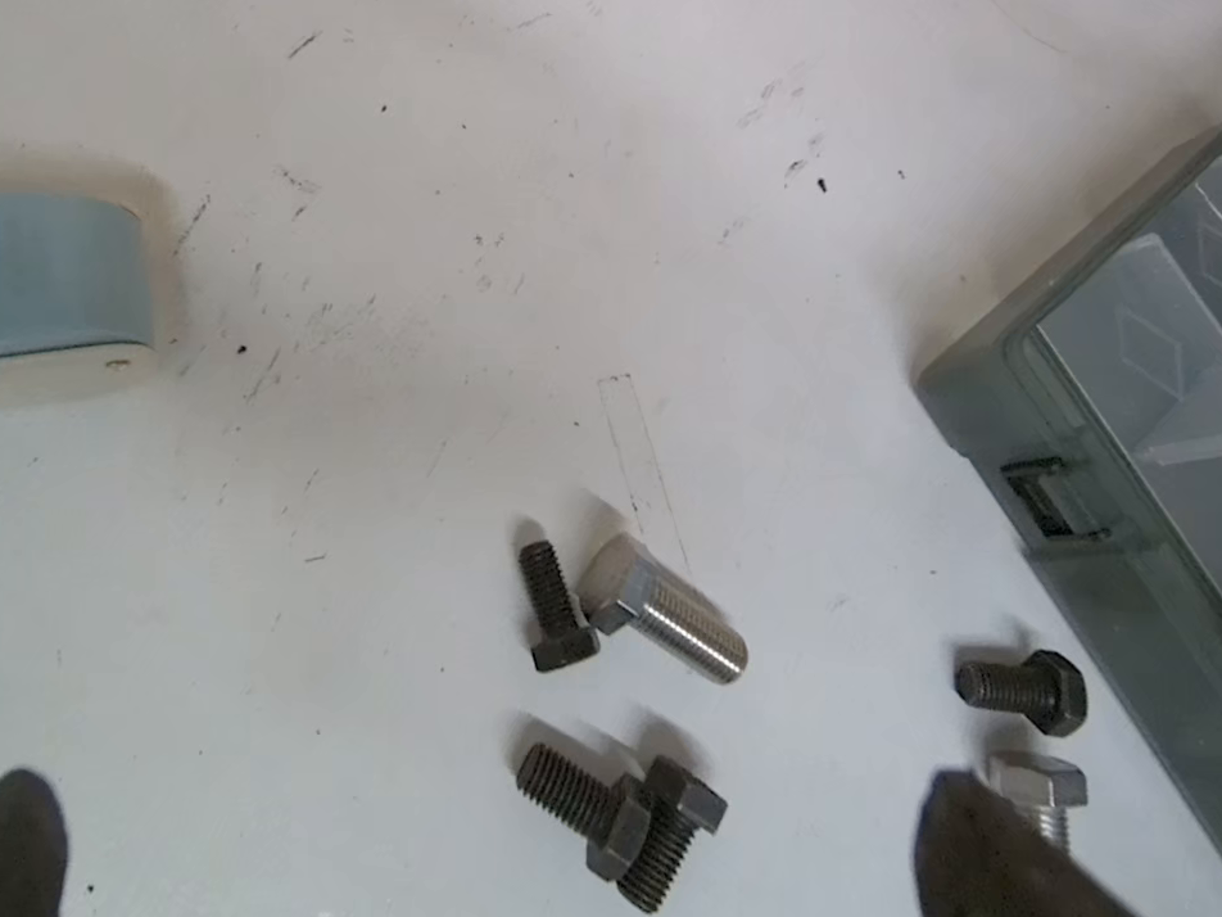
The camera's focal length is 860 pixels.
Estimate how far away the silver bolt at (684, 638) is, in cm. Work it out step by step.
Actual size: about 5.3 cm
Edge pixels: (591, 564), (736, 679)
Size in pixels = sqrt((736 - 591)^2 + (679 - 564)^2) = 185 px
Depth = focal length * actual size / size in pixels = 860 * 5.3 / 185 = 24.6 cm
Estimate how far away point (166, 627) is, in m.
0.225
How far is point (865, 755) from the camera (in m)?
0.268
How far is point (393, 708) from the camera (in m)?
0.235
